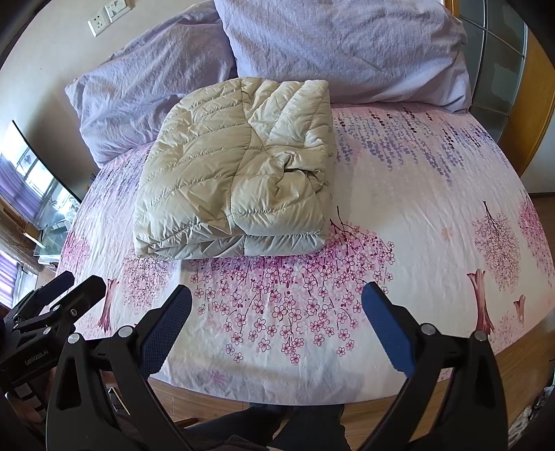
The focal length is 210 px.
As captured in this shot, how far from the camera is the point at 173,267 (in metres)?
0.274

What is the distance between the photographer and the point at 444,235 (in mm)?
226

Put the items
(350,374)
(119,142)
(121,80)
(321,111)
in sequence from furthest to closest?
(119,142) > (121,80) > (321,111) > (350,374)

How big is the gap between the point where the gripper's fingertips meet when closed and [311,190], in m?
0.107

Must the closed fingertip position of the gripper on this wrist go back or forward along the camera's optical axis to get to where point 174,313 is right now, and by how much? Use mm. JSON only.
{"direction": "back", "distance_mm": 37}

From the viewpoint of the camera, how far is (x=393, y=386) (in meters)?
0.153

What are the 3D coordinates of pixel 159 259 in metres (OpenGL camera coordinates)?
(-0.179, -0.052, -0.289)

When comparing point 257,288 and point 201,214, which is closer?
point 201,214

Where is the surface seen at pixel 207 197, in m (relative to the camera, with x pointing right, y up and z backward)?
(-0.068, 0.027, -0.201)

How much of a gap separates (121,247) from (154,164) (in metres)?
0.185

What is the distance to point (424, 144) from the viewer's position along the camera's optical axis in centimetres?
31.7

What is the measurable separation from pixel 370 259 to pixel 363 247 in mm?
18

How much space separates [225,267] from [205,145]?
0.517 feet

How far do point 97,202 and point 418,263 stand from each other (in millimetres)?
705

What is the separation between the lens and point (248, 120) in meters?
0.266

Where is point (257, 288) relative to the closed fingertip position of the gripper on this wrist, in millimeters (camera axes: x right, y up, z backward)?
(-24, -37, -116)

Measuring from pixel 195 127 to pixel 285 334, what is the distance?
29.3 centimetres

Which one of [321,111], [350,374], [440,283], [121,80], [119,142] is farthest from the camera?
[119,142]

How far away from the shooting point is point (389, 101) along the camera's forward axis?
1.245 ft

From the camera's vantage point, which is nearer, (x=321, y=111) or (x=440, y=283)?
(x=440, y=283)

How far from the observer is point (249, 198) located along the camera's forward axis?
196 millimetres

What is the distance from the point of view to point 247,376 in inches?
7.50

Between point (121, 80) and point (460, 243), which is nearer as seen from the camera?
point (460, 243)

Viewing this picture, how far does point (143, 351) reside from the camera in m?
0.061

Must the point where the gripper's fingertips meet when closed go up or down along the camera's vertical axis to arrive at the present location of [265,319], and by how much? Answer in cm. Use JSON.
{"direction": "down", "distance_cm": 6.9}

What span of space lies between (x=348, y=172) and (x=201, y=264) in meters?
0.252

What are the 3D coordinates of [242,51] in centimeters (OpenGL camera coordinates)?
(-7.2, 36.2, -33.1)
